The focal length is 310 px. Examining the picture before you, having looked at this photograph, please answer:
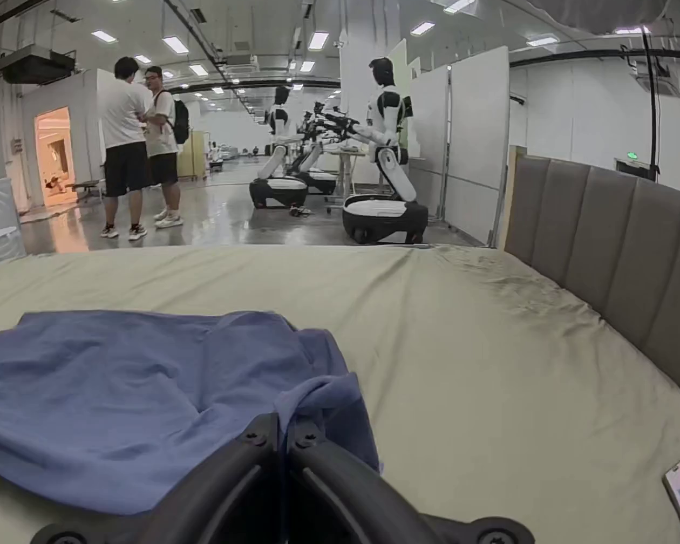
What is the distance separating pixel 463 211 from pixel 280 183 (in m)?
2.173

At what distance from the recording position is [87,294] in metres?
0.533

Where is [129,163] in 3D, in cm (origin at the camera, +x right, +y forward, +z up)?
(-180.8, 217.6, 101.3)

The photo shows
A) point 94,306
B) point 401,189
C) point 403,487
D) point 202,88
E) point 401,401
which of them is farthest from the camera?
point 202,88

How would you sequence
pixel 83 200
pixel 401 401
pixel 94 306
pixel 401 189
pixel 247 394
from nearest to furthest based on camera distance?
pixel 247 394
pixel 401 401
pixel 94 306
pixel 401 189
pixel 83 200

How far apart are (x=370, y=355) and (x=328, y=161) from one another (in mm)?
5502

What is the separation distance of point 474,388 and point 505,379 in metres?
0.067

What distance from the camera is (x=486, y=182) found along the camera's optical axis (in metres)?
2.557

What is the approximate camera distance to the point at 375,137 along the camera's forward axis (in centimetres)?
222.9

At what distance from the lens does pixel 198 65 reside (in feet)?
20.560

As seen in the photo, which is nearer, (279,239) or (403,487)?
(403,487)

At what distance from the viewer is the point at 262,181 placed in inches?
145.85

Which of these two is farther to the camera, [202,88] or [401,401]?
[202,88]

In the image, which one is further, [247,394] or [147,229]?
[147,229]

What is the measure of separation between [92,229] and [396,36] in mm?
6366

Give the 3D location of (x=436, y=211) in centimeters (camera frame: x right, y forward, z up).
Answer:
(114.5, 348.7, 70.6)

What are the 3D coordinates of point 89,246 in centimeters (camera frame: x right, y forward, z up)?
(-246.5, 236.0, 29.6)

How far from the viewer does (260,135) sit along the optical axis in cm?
681.1

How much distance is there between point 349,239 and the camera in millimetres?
2714

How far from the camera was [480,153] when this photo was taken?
2.585m

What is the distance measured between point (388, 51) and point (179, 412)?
6.726 meters

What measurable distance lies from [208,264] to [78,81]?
25.328ft

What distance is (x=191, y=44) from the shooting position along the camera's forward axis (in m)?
5.936
